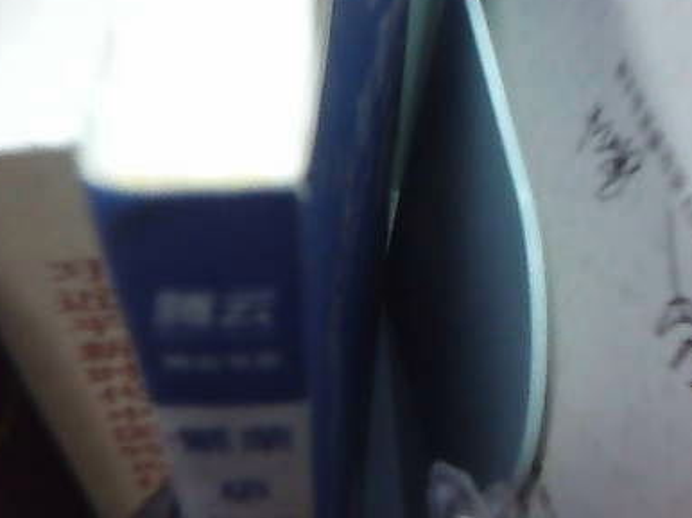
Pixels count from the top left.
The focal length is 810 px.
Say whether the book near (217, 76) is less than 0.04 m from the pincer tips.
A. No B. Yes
A.
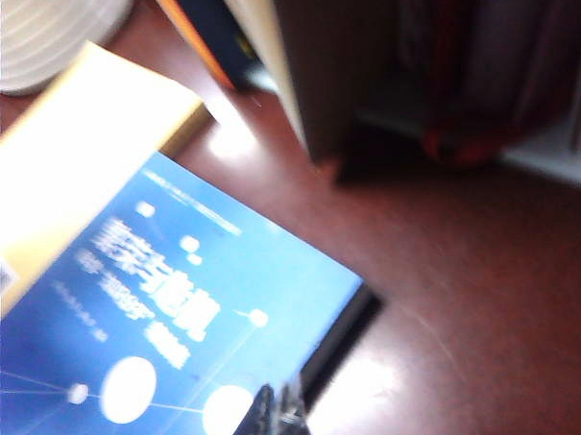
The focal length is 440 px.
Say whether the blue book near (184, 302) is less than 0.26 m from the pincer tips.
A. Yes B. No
A.
